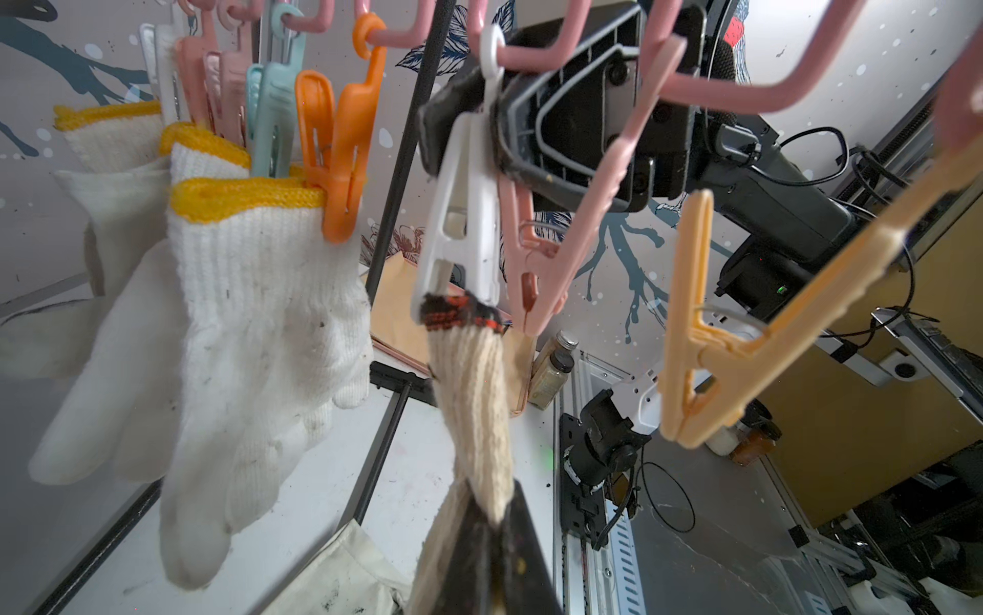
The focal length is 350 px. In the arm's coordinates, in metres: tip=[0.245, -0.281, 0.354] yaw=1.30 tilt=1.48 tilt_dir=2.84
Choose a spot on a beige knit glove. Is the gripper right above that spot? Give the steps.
Beige knit glove: at (472, 384)
Where the gripper would land: below the picture
Offset right in the picture: about -0.017 m
Offset up in the picture: about 0.005 m
Picture right, in the arm's axes = (cos(yaw), sin(yaw)) = (cos(1.30), sin(1.30)) = (0.267, 0.964)
Picture up, in the arm's axes = (-sin(yaw), cos(yaw)) = (-0.964, 0.267)
Move = offset right * picture right + offset up * picture up = -0.017 * (0.267, 0.964) + 0.005 * (-0.964, 0.267) = (-0.009, -0.015) m
Goal = tip + move = (0.245, -0.281) + (-0.009, -0.015) = (0.236, -0.296) m
Distance to move = sqrt((-0.009)^2 + (-0.015)^2) = 0.017 m
Lined up (within 0.02 m)? 0.017 < 0.02, so yes
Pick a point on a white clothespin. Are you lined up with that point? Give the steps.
White clothespin: at (460, 212)
Where the gripper would land: below the picture
Offset right in the picture: about -0.031 m
Offset up in the picture: about 0.040 m
Picture right, in the arm's axes = (cos(yaw), sin(yaw)) = (cos(1.30), sin(1.30)) = (0.267, 0.964)
Picture up, in the arm's axes = (-sin(yaw), cos(yaw)) = (-0.964, 0.267)
Move = offset right * picture right + offset up * picture up = -0.031 * (0.267, 0.964) + 0.040 * (-0.964, 0.267) = (-0.047, -0.019) m
Goal = tip + move = (0.245, -0.281) + (-0.047, -0.019) = (0.198, -0.300) m
Distance to move = sqrt((-0.047)^2 + (-0.019)^2) = 0.051 m
Lined up (within 0.02 m)? 0.051 >= 0.02, so no
